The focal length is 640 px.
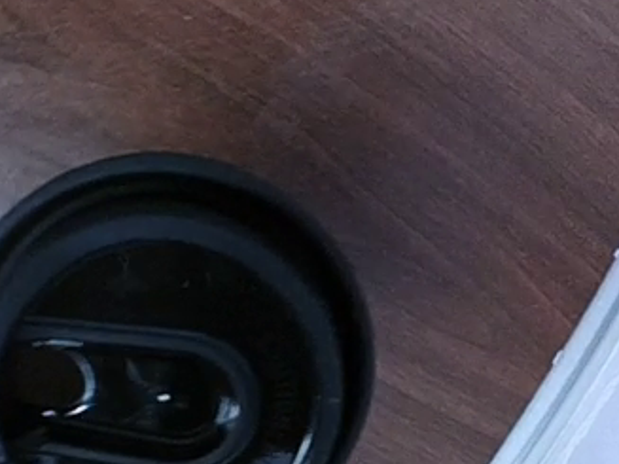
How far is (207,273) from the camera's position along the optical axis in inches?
4.31

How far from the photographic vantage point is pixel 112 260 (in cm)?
10.7

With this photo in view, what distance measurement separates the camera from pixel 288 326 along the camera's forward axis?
0.370 feet

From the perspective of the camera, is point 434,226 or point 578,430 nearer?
point 434,226

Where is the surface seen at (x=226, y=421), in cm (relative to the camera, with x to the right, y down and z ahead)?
(-1.5, 3.4, 11.3)

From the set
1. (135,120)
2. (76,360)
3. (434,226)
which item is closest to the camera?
(76,360)

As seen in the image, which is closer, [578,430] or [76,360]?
[76,360]

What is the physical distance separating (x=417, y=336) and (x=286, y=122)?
0.10 m

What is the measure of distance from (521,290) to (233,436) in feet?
0.56

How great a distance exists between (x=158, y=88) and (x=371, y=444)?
162 mm

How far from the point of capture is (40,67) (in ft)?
0.70

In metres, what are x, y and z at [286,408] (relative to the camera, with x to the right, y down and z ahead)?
(-0.004, 0.032, 0.115)

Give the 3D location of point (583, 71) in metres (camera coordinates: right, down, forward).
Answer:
(0.112, -0.068, 0.244)

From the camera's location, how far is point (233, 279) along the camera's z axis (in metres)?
0.11

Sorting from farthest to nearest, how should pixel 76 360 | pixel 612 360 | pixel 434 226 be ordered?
1. pixel 612 360
2. pixel 434 226
3. pixel 76 360

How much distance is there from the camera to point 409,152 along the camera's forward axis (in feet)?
0.78

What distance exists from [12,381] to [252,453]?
4.7cm

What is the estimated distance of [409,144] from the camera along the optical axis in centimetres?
23.8

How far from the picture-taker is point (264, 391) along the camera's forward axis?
11.4 cm

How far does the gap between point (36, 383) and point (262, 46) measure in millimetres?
154

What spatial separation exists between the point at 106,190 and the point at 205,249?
0.071ft

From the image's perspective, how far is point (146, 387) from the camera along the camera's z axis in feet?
0.36
